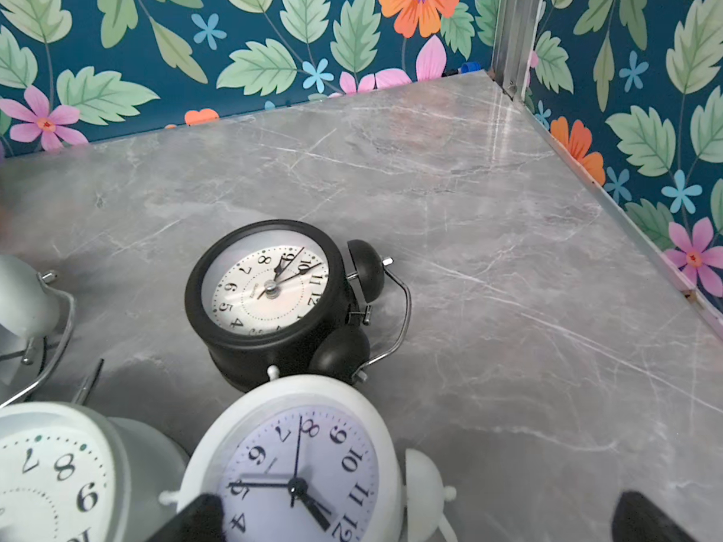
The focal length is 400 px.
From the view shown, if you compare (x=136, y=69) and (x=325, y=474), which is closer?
(x=325, y=474)

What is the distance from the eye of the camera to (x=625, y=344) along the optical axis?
224 mm

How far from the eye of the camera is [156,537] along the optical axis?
0.082m

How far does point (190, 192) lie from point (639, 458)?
355 millimetres

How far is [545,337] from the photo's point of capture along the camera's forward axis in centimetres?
23.1

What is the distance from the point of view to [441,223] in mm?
299

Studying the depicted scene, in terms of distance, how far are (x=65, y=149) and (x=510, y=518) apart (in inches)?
18.56

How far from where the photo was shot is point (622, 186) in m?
0.316

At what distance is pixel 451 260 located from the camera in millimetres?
276

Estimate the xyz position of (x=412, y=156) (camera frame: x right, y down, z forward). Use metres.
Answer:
(0.048, -0.094, 0.352)

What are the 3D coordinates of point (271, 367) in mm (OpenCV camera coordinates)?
(-40, 42, 188)

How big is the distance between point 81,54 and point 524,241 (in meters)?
0.392

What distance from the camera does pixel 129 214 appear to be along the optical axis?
1.097 ft

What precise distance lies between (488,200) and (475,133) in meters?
0.091

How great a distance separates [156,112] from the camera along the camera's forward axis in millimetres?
411

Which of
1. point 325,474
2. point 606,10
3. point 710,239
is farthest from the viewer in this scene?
point 606,10

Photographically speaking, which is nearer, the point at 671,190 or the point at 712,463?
the point at 712,463

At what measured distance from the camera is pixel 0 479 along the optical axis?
169 mm

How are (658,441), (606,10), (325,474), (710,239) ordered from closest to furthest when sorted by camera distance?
1. (325,474)
2. (658,441)
3. (710,239)
4. (606,10)

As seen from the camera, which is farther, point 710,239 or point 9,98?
point 9,98

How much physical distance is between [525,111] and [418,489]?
35.5 centimetres

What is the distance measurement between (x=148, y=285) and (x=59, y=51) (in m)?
0.221

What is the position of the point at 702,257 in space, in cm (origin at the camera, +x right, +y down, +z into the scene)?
(24.5, -0.9, 25.8)
